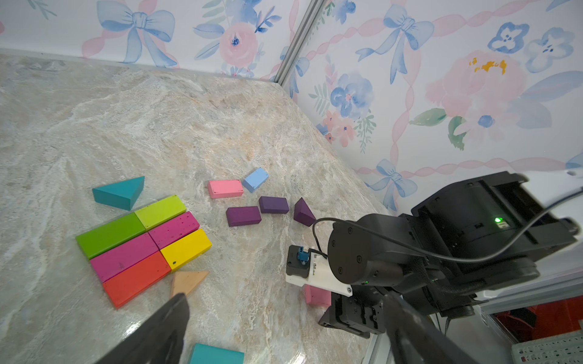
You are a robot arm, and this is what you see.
Work out how far the gripper fingertips are from the purple wedge. Use inches. -> 13
